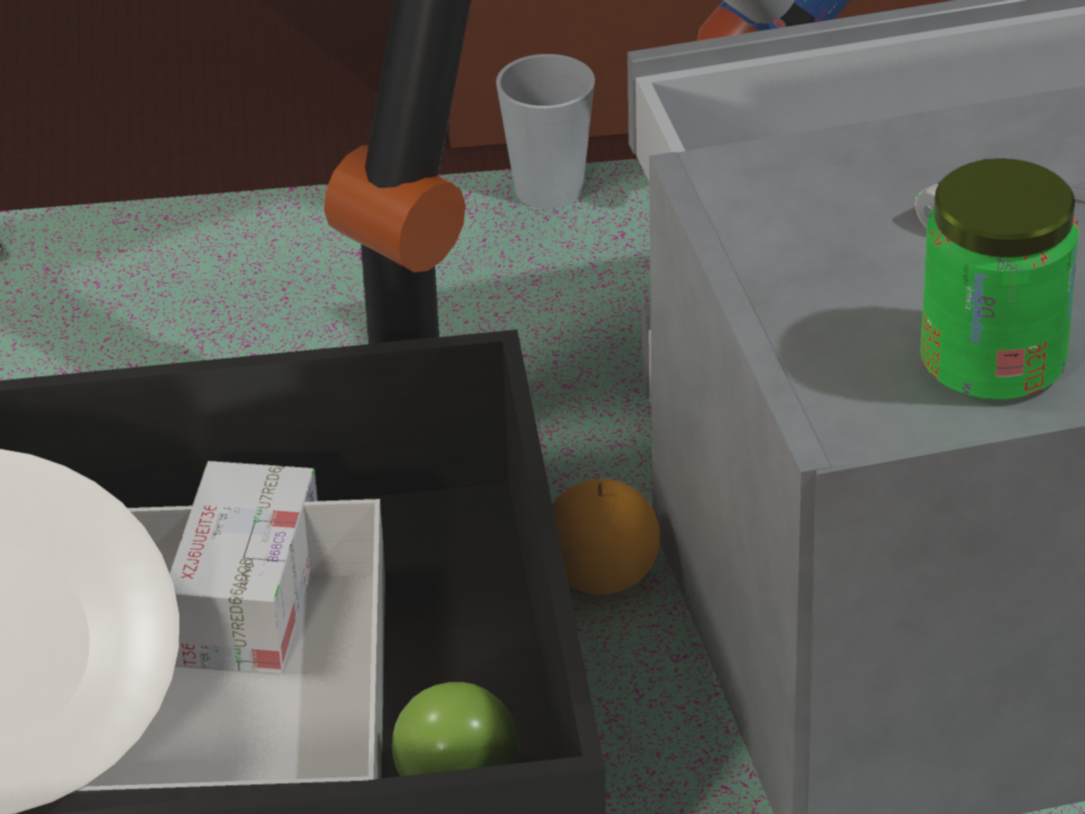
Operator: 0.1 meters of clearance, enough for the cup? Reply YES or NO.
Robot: YES
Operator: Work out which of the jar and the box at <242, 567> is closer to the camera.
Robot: the jar
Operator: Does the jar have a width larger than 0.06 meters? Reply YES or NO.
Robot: YES
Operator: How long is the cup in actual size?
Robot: 0.1 meters
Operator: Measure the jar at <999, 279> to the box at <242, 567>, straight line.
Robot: 0.5 meters
